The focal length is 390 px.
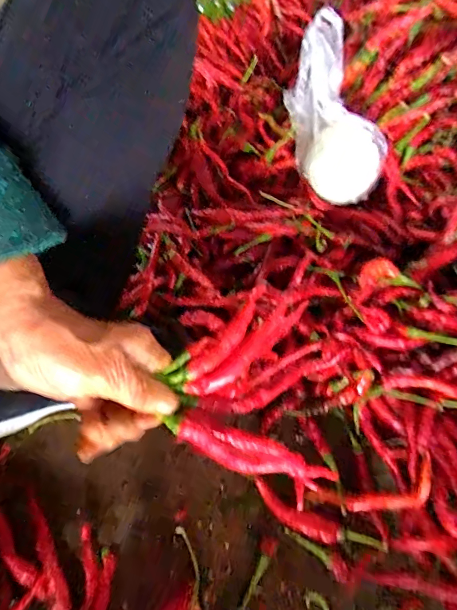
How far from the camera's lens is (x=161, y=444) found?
0.40 meters

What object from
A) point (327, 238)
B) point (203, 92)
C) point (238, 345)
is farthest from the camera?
point (203, 92)

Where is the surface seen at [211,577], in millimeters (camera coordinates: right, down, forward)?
(-15, 229, 351)

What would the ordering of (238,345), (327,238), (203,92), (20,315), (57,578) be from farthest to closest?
(203,92) → (327,238) → (57,578) → (238,345) → (20,315)

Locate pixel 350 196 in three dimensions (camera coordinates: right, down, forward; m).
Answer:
(0.152, -0.137, 0.481)

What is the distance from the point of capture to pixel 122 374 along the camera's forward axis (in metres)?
0.24

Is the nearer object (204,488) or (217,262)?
(204,488)

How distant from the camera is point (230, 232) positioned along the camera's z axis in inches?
19.20

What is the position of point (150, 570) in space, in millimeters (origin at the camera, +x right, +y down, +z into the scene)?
(-68, 225, 351)

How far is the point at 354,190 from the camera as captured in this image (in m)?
0.47

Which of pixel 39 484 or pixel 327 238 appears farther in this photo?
pixel 327 238

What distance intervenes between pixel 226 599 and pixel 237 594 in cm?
1.0

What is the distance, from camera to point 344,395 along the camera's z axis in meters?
0.38

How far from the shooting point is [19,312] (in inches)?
8.75

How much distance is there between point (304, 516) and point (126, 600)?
0.537 feet

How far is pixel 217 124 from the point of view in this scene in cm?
61.7

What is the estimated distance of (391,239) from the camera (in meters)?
0.44

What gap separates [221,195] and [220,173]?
0.03m

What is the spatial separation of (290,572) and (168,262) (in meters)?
0.32

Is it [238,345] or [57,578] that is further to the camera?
[57,578]

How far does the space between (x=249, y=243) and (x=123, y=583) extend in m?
0.35

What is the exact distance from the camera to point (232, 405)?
0.29 m

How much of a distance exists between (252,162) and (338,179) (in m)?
0.13
